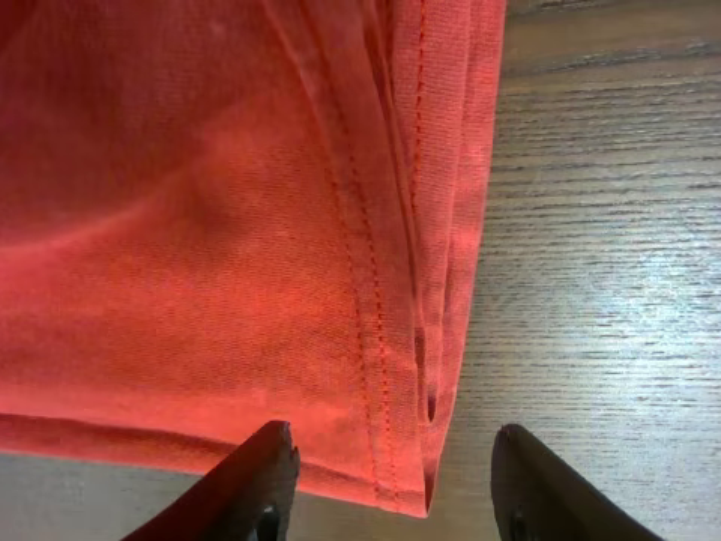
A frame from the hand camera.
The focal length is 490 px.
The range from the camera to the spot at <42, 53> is 10 centimeters.
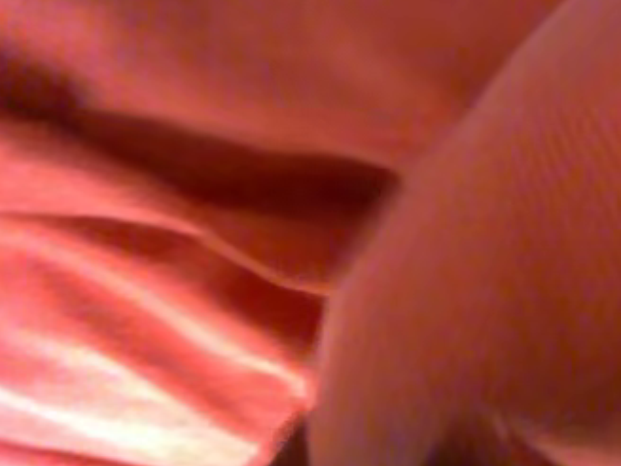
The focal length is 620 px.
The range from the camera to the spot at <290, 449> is 8 centimeters.
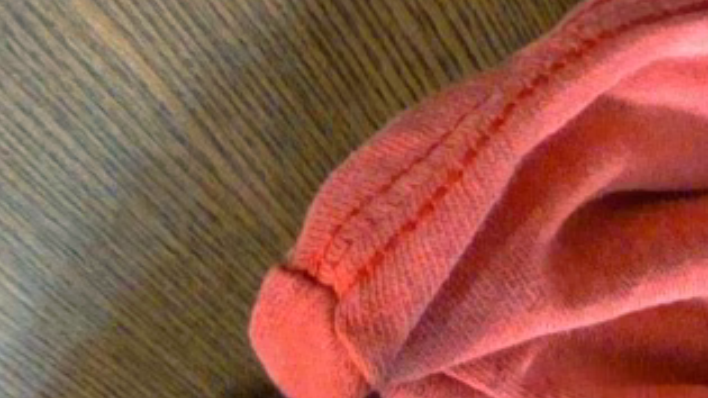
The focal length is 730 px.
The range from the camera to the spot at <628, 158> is 13 centimeters.
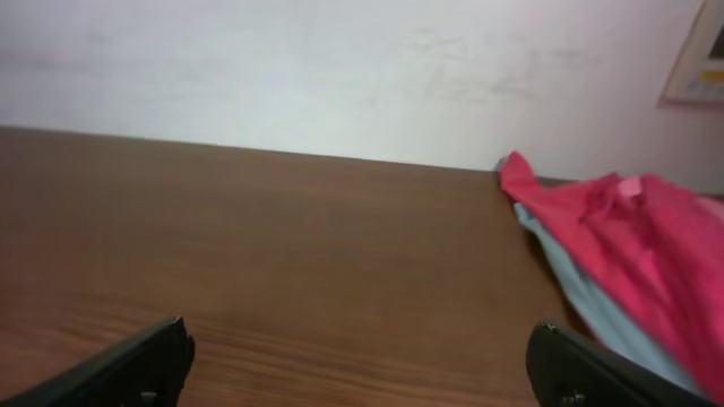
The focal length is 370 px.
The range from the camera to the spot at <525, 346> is 30 centimeters.
